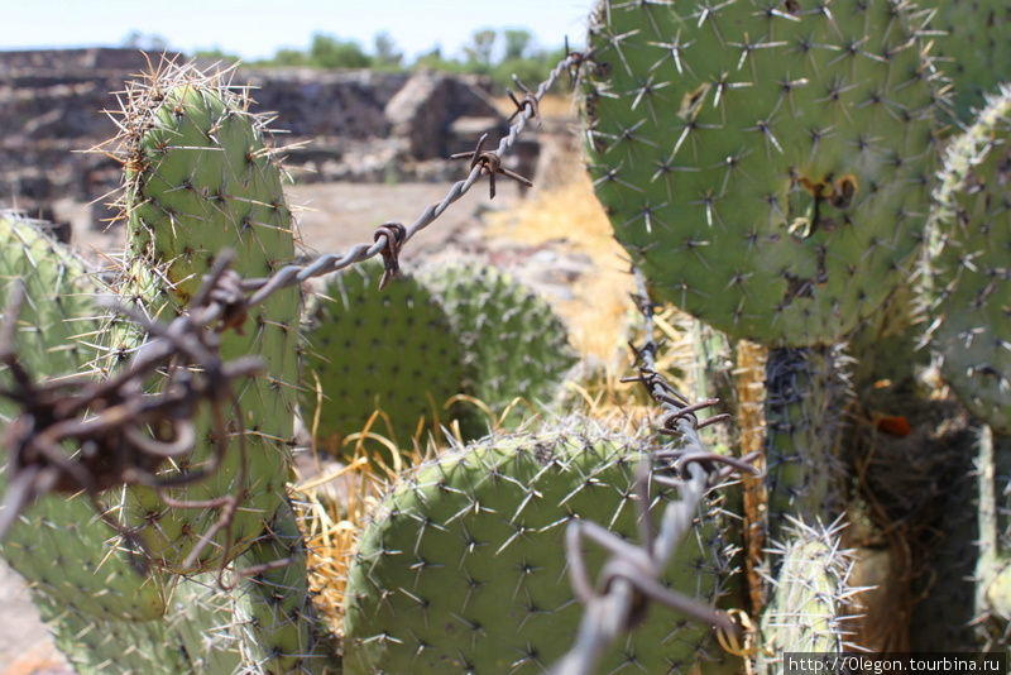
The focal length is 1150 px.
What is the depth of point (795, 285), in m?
0.810
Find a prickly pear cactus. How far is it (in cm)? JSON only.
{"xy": [164, 271], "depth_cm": 59.1}
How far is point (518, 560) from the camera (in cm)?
70.2
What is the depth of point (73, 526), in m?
0.815
